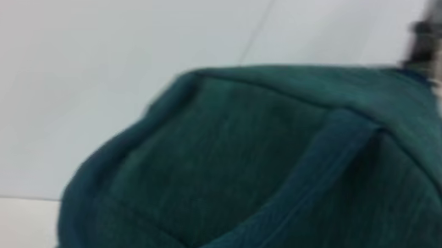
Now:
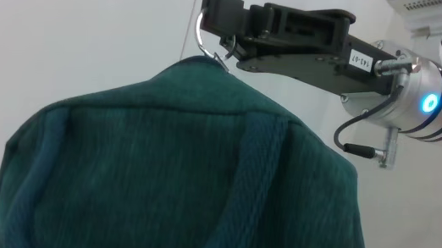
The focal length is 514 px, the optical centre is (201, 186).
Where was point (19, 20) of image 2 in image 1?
out of view
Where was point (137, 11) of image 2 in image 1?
out of view
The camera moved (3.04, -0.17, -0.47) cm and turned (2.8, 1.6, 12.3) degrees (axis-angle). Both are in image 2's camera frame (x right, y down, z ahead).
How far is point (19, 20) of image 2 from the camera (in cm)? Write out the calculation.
Same point in image 1: out of view, so can't triangulate
Estimated depth ≈ 46.2 cm
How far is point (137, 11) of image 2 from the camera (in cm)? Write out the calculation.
Same point in image 1: out of view, so can't triangulate
Estimated depth ≈ 58.4 cm
